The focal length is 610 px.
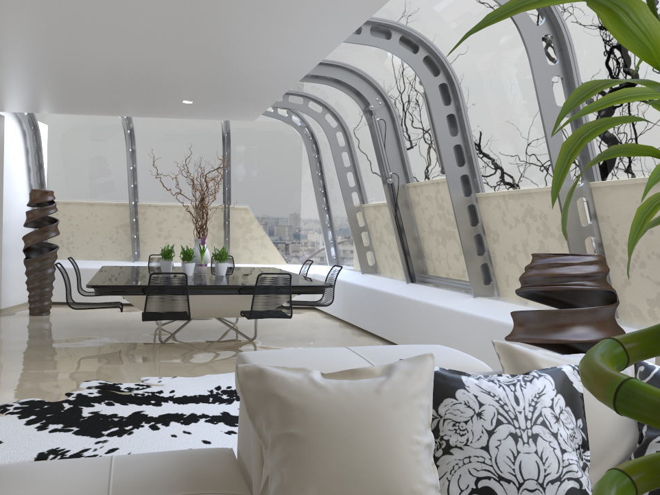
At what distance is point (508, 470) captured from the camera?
5.52 ft

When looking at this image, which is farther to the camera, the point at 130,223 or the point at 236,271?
the point at 130,223

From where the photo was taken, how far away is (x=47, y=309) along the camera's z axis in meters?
8.86

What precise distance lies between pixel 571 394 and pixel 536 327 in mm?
1615

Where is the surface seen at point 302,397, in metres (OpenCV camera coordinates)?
(-0.08, 0.42, 1.70)

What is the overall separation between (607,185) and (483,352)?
5.96 feet

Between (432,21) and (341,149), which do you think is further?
(341,149)

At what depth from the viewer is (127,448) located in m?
3.61

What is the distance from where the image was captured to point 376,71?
677cm

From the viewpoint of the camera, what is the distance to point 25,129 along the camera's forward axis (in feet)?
31.5

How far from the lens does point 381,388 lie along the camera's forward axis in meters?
1.72

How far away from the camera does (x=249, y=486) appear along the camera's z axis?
2144 mm

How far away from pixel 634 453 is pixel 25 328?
24.7 feet

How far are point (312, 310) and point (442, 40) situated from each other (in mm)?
5762

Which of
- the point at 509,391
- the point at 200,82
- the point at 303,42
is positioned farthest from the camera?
the point at 200,82

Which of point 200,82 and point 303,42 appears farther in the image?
point 200,82

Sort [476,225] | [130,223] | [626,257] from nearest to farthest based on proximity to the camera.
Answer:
[626,257], [476,225], [130,223]

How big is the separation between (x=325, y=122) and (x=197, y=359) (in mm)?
4003

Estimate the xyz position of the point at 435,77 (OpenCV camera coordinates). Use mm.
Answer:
(999, -1607, 5715)

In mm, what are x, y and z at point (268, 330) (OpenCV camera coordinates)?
(-815, 1097, 8088)

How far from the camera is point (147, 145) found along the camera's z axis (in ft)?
32.9

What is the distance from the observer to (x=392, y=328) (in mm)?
7129

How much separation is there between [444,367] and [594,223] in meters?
2.72
